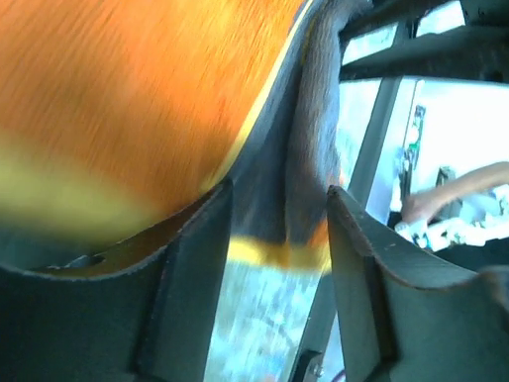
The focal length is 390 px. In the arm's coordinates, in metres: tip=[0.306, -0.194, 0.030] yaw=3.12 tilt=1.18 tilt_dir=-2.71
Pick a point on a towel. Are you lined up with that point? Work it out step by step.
Towel: at (150, 36)
Spot straight below the gripper: (249, 185)
Offset right in the picture: about -0.039 m
Offset up in the picture: about 0.065 m
Picture right, in the arm's axes = (cos(yaw), sin(yaw)) = (cos(3.12), sin(3.12)) = (-1.000, 0.022)
Picture up, in the arm's axes = (-sin(yaw), cos(yaw)) = (-0.022, -1.000)
Move = offset right * picture right + offset up * picture up = -0.039 * (-1.000, 0.022) + 0.065 * (-0.022, -1.000) = (0.038, -0.066) m
Goal = tip + move = (0.306, -0.194) + (0.038, -0.066) = (0.344, -0.260) m
Length of the move = sqrt(0.038^2 + (-0.066)^2) = 0.076 m
Lined up (within 0.02 m)? 0.076 >= 0.02, so no
